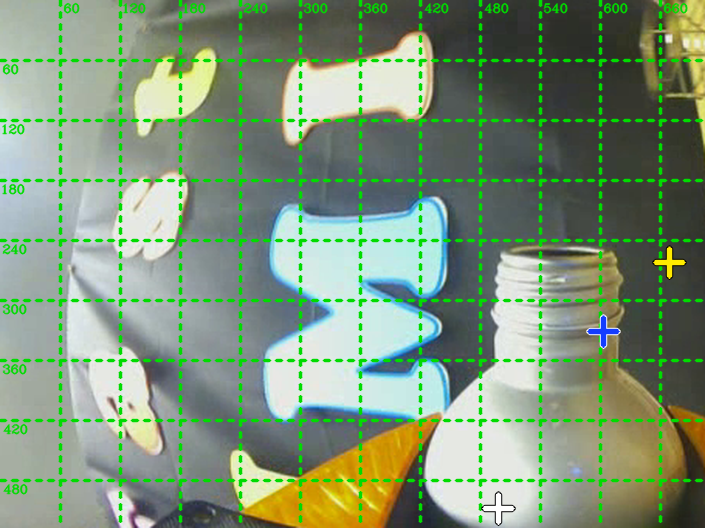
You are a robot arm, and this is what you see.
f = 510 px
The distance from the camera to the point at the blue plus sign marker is 0.098 meters.
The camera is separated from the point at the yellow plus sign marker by 0.505 meters.
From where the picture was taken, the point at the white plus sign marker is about 0.094 meters away.
